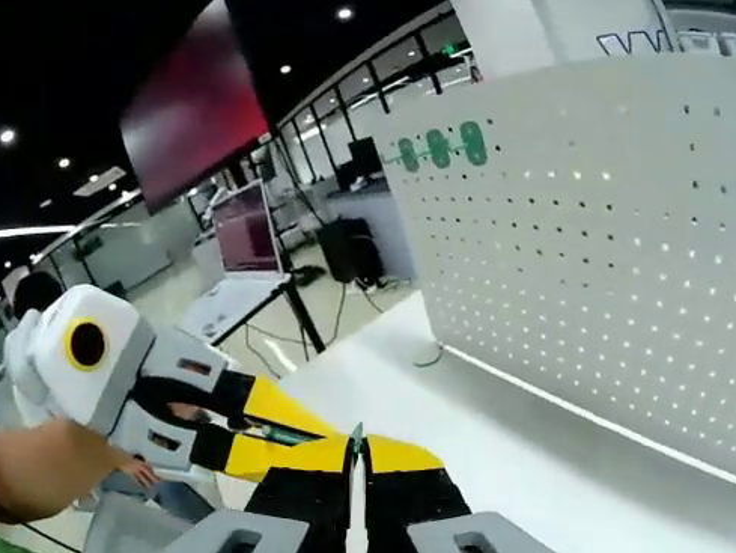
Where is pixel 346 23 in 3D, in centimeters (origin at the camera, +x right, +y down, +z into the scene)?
(-23.9, -330.6, 317.1)

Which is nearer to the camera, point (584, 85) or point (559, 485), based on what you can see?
point (584, 85)

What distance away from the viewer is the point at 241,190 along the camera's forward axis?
0.751 m

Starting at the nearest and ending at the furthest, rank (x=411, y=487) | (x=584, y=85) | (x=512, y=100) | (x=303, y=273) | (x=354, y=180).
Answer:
(x=411, y=487) → (x=584, y=85) → (x=512, y=100) → (x=354, y=180) → (x=303, y=273)

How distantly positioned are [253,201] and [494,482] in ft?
2.418

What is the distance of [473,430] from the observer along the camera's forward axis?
35.2cm

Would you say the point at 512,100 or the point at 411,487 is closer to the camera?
the point at 411,487

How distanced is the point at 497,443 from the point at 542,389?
3.74 inches

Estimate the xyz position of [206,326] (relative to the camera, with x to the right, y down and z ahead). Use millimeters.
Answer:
(-379, 115, 676)

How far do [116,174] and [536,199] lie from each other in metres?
5.808

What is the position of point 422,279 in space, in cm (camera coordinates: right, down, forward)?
(8.2, 0.4, 47.9)

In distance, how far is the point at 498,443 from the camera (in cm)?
31.9

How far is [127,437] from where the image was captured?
11.9 centimetres

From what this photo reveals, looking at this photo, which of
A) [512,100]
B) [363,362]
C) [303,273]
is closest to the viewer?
[512,100]

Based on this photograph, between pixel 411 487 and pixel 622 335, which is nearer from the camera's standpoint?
pixel 411 487

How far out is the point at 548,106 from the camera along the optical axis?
19.7 centimetres

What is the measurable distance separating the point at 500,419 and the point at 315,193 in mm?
4794

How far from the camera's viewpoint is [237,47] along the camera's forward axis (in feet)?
1.422

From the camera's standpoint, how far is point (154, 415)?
13.3 centimetres

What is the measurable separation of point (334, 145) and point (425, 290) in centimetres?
522.4

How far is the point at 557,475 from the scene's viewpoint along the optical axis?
247 mm

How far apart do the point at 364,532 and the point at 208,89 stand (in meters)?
0.771

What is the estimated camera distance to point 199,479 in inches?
4.51
